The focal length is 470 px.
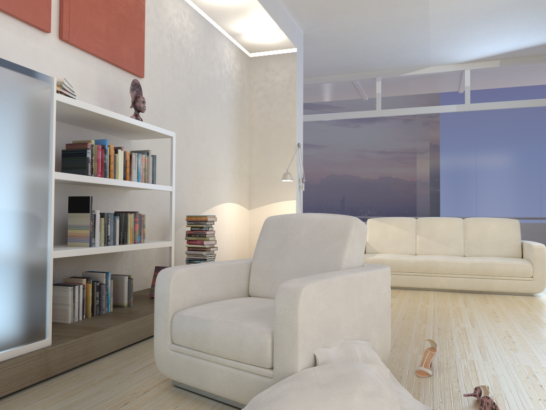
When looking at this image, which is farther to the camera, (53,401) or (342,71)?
(342,71)

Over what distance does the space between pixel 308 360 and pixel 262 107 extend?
535cm

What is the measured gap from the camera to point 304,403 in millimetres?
1669

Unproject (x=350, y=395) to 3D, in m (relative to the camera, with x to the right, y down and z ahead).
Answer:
(0.28, 0.70, 1.73)

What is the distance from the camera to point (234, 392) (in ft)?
6.67

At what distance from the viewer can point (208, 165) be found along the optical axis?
5.64 m

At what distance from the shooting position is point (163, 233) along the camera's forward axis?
4.71 m

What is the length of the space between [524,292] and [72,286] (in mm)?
4570

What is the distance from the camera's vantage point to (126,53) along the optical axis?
4.10 meters

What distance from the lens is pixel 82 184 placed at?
3.55 m

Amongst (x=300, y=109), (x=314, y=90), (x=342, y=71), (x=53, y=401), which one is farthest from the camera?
(x=314, y=90)

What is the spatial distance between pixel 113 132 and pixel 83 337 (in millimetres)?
1782

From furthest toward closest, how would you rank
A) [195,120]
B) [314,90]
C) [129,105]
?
[314,90]
[195,120]
[129,105]

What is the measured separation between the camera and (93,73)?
3754 millimetres

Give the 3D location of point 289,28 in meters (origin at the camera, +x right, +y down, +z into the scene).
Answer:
(0.23, -2.38, 6.36)

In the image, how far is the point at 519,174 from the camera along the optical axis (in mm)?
8043

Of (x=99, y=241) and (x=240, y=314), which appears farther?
(x=99, y=241)

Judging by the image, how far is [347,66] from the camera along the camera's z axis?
855 centimetres

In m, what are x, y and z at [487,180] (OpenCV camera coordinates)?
(3.71, -0.42, 8.20)

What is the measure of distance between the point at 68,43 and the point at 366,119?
1190 cm

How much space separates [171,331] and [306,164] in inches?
457

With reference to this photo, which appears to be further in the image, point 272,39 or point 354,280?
point 272,39

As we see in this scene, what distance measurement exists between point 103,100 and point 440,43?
18.4ft
